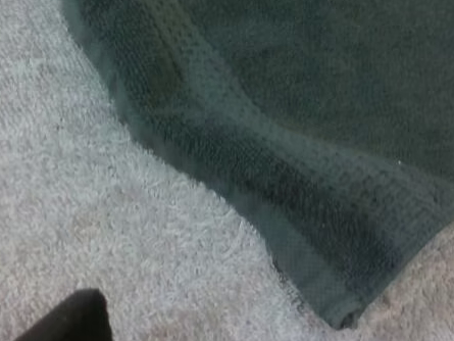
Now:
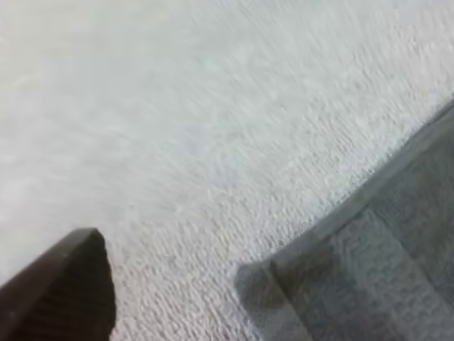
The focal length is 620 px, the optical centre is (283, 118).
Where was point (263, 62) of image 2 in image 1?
out of view
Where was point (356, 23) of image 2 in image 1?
out of view
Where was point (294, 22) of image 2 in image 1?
out of view
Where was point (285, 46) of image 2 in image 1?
out of view
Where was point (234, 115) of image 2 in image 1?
out of view
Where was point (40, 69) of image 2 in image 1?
out of view
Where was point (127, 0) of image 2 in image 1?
out of view
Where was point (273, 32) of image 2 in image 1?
out of view
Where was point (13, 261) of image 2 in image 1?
out of view
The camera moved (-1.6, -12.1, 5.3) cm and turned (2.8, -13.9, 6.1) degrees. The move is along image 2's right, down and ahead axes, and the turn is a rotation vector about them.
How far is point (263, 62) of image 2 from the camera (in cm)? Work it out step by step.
In image 1: out of view, so can't triangulate
Depth by eye ≈ 30.7 cm
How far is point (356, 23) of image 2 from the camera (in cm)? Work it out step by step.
In image 1: out of view, so can't triangulate
Depth by eye ≈ 31.4 cm
